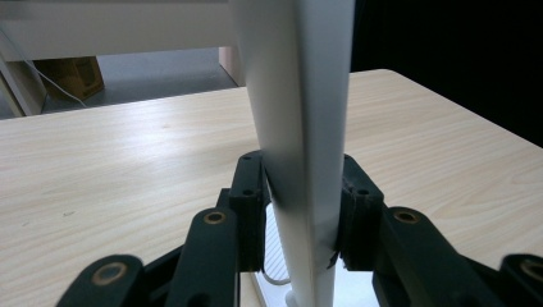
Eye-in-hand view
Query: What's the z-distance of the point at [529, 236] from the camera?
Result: Looks like 28.6 cm.
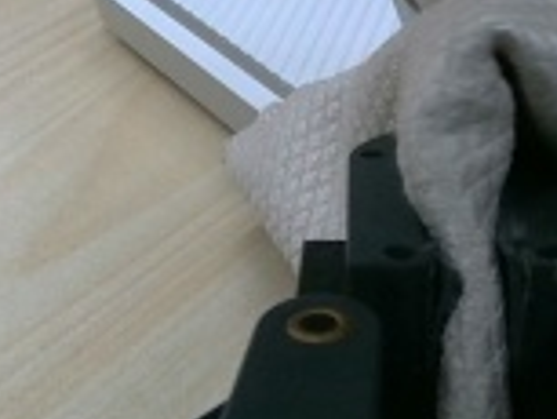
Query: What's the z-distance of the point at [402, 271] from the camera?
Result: Looks like 7.8 cm.
